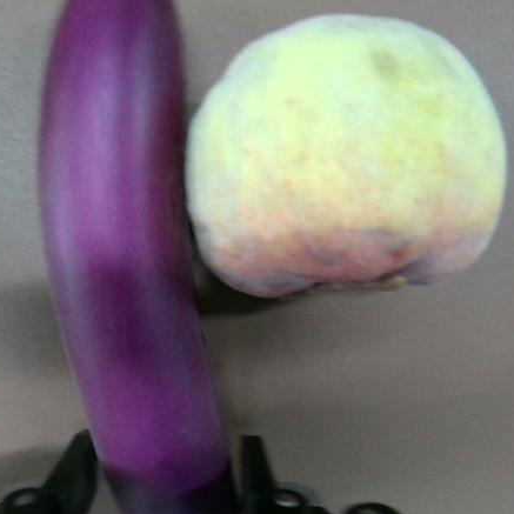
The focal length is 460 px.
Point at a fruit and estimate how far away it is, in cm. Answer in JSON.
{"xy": [347, 144], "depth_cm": 9.1}
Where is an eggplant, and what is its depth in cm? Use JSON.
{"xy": [114, 220], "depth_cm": 10.9}
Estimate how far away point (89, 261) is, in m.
0.110
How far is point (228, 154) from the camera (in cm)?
10.2
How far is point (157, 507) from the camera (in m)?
0.128
